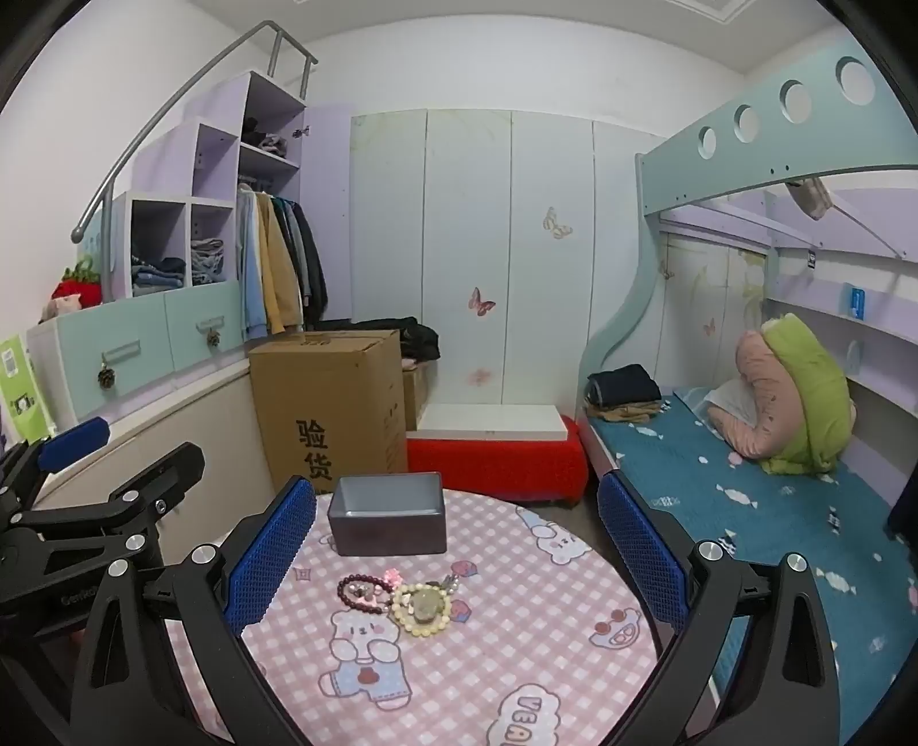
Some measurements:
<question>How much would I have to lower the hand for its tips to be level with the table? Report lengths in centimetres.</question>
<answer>I'd estimate 26.4 cm.</answer>
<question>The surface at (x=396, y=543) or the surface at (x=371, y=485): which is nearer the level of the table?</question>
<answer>It's the surface at (x=396, y=543).</answer>
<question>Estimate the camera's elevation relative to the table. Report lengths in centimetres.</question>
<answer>It's 33.9 cm up.</answer>
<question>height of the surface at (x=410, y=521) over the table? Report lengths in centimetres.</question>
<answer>Its height is 5.8 cm.</answer>
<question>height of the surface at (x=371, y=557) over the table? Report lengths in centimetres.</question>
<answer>Its height is 0.0 cm.</answer>
